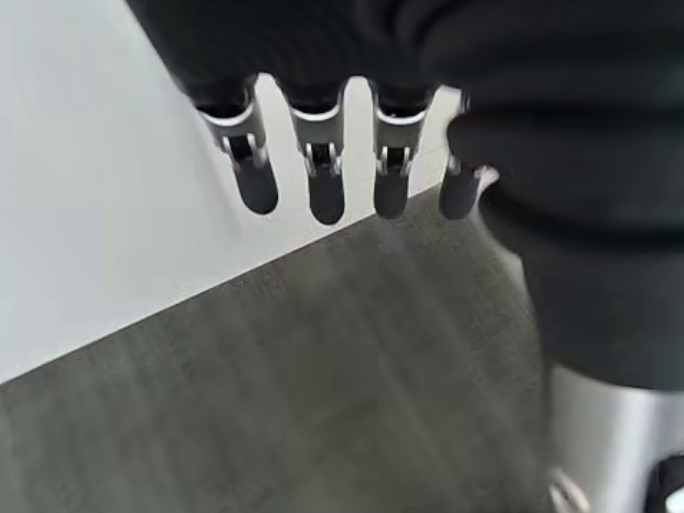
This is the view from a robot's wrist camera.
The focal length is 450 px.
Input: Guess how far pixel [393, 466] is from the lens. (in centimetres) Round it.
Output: 53
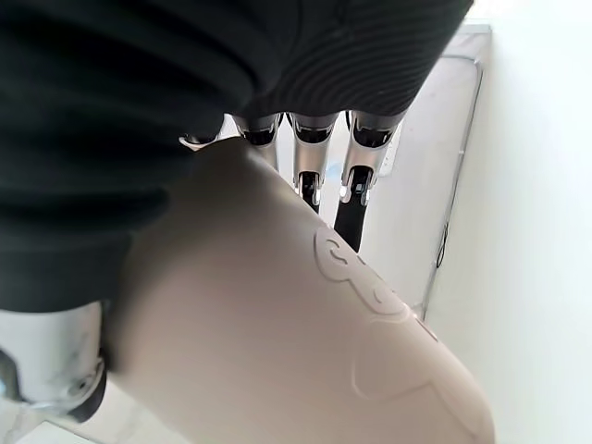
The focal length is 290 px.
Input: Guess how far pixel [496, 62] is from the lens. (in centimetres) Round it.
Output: 54
